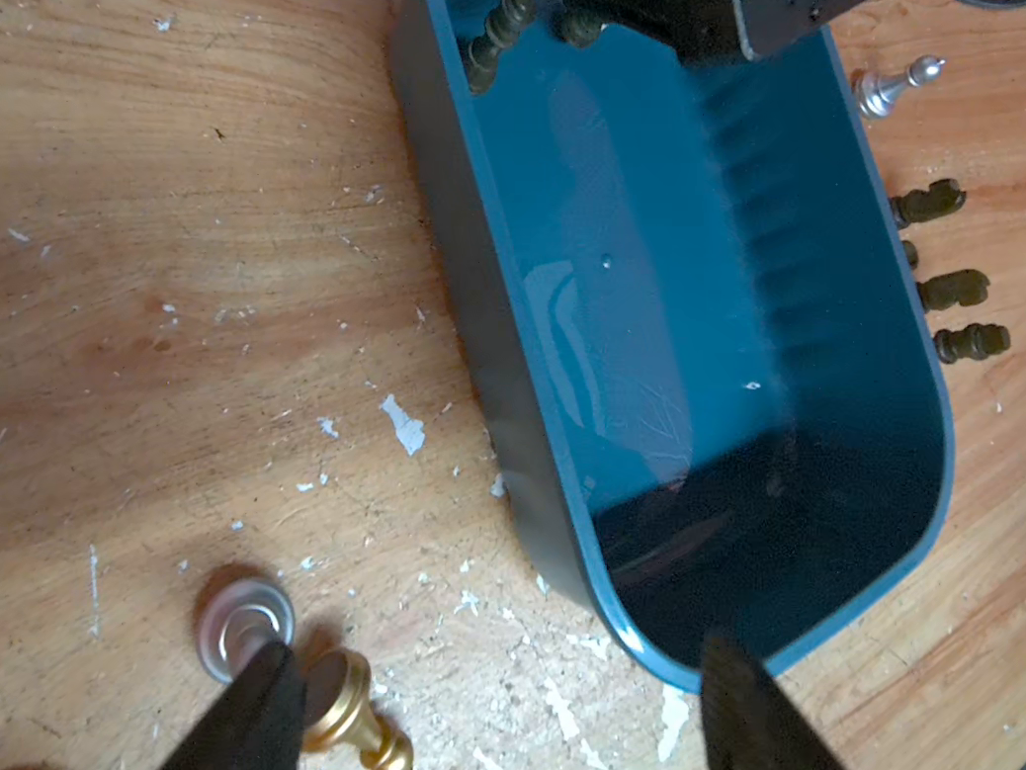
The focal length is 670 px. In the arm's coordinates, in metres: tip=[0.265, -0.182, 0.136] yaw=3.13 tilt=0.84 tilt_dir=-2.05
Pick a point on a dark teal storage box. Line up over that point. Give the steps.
Dark teal storage box: at (683, 295)
Going straight down, the gripper lands at: (314, 571)
Offset right in the picture ≈ 0.145 m
Offset up in the picture ≈ 0.096 m
Picture right, in the arm's axes = (cos(yaw), sin(yaw)) = (cos(3.13), sin(3.13)) = (-1.000, 0.012)
Picture up, in the arm's axes = (-sin(yaw), cos(yaw)) = (-0.012, -1.000)
Move = offset right * picture right + offset up * picture up = 0.145 * (-1.000, 0.012) + 0.096 * (-0.012, -1.000) = (-0.146, -0.094) m
Target = tip + move = (0.265, -0.182) + (-0.146, -0.094) = (0.119, -0.276) m
Distance to move = sqrt((-0.146)^2 + (-0.094)^2) = 0.174 m
Lined up before the move (within 0.02 m)? 0.174 >= 0.02, so no
